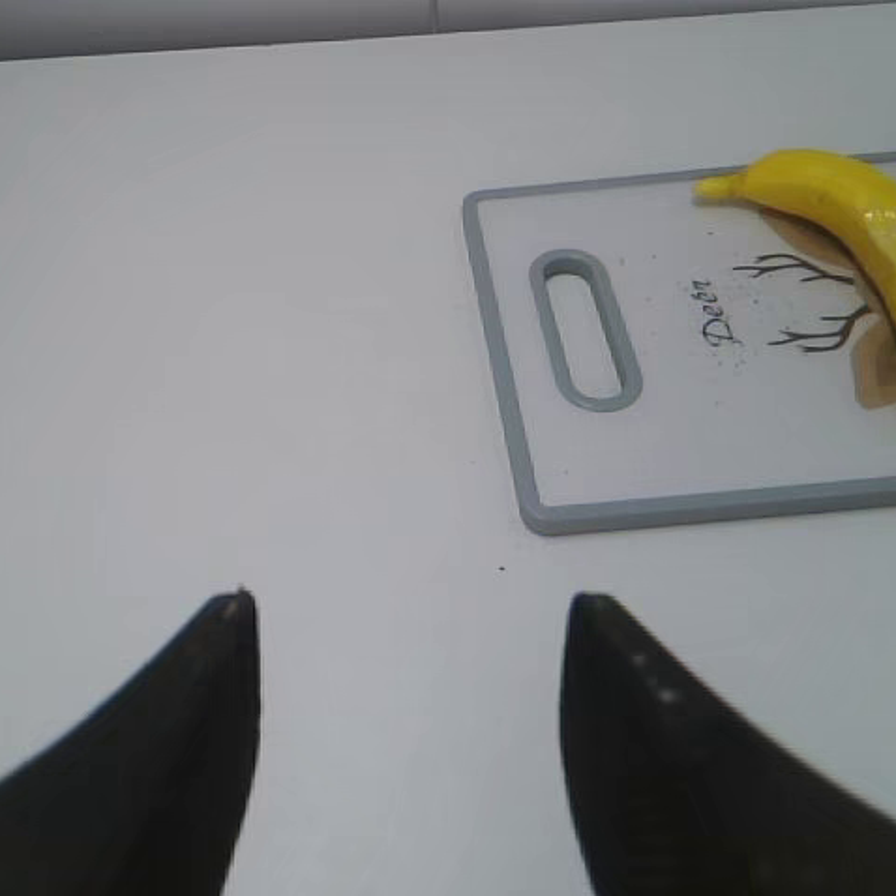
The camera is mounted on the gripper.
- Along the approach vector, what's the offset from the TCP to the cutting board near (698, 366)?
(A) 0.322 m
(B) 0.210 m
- A
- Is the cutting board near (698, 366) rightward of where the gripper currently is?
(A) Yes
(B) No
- A
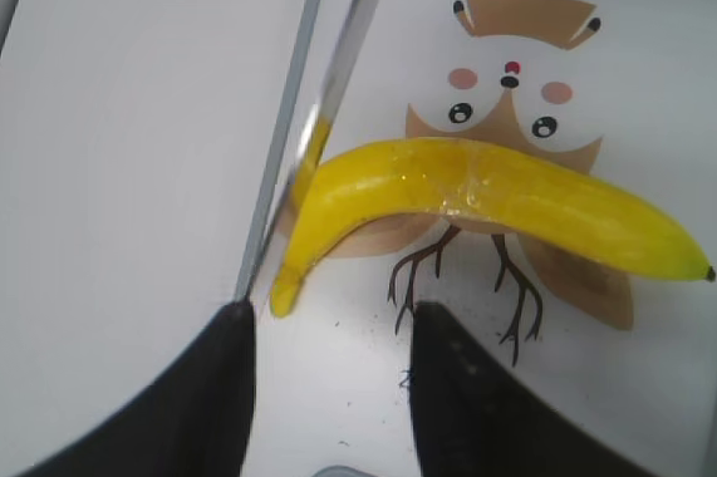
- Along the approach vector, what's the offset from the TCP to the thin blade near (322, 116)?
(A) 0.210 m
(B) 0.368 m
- A
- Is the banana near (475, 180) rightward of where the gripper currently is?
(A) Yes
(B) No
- A
